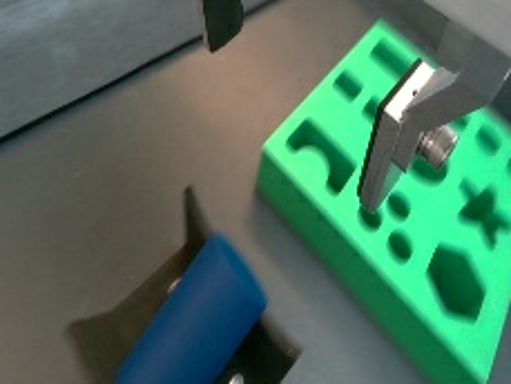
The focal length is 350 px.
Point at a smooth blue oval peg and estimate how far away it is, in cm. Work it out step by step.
Location: (201, 324)
Edges: (152, 319), (222, 368)
Size in pixels = sqrt((222 - 152)**2 + (368 - 319)**2) = 85 px
Physical size ~ 5.3 cm
Depth = focal length * physical size / size in pixels = 350 * 5.3 / 85 = 21.8 cm
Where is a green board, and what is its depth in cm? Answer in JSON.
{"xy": [436, 266], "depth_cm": 33.2}
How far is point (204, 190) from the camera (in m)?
0.346
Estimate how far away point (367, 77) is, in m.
0.392
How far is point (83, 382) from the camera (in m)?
0.256
